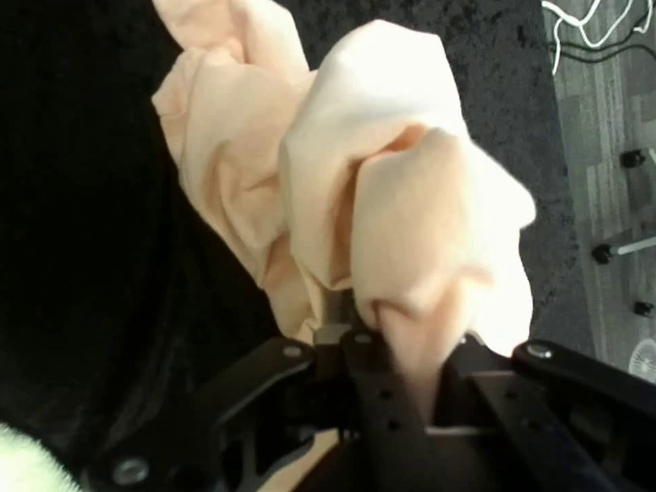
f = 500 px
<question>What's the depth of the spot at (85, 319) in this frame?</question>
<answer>22.8 cm.</answer>
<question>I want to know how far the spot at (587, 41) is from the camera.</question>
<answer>187.5 cm.</answer>
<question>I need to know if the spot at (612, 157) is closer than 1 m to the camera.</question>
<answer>No.</answer>
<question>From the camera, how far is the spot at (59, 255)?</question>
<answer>22.0 cm.</answer>
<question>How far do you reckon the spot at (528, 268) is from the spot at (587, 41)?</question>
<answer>182.4 cm.</answer>
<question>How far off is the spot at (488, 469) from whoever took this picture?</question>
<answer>8.8 cm.</answer>
